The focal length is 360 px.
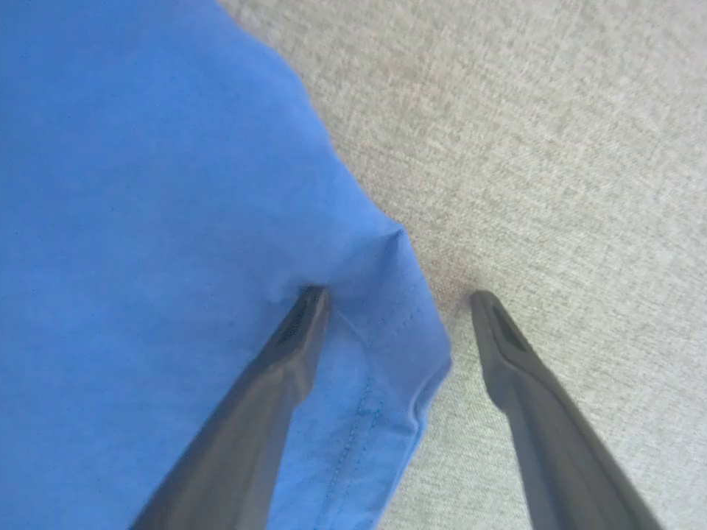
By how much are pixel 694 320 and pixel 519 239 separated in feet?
0.244

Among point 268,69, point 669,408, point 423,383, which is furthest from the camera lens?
point 669,408

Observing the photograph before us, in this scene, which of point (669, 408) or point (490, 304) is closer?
point (490, 304)

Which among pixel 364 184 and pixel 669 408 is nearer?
pixel 364 184

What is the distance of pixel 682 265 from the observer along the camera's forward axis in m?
0.104

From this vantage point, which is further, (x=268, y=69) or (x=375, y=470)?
(x=375, y=470)

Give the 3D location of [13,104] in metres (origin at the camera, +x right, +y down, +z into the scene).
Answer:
(-0.069, -0.033, 0.076)

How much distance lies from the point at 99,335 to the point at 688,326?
0.573ft

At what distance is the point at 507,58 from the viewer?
3.37 inches

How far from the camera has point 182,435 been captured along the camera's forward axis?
103 millimetres

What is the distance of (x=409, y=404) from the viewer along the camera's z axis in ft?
0.334

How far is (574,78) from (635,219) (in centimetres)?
4.5

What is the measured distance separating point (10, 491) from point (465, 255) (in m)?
0.144

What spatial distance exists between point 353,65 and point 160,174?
0.049 metres

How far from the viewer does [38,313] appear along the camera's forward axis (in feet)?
0.293

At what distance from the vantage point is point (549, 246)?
0.322 feet

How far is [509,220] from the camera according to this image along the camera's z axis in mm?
95

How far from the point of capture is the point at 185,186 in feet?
0.275

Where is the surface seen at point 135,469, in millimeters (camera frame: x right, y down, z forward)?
(-60, 57, 104)

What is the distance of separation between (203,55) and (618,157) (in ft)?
0.350

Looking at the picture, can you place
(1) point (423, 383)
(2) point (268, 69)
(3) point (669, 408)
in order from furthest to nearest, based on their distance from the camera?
(3) point (669, 408) > (1) point (423, 383) > (2) point (268, 69)

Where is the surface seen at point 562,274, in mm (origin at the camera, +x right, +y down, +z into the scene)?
(61, 3, 101)

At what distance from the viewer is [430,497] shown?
11.8 centimetres
